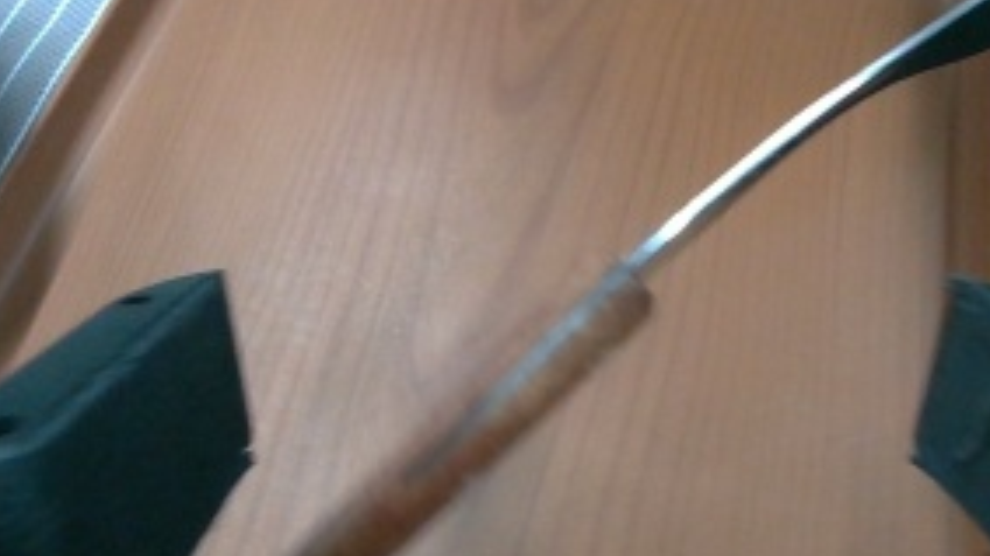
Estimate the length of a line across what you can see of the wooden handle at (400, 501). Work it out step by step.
Physical size ≈ 1.5 cm
Endpoints: (381, 480), (424, 526)
Size in pixels = √((424 - 381)² + (526 - 480)²) = 63 px
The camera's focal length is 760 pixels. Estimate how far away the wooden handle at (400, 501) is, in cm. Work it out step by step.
Distance = focal length · physical size / size in pixels = 760 · 1.5 / 63 = 18.1 cm
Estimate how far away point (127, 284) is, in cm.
19.9
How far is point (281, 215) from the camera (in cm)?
20.8
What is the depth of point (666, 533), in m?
0.180
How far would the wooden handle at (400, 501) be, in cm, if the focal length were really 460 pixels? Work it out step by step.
Distance = focal length · physical size / size in pixels = 460 · 1.5 / 63 = 11.0 cm
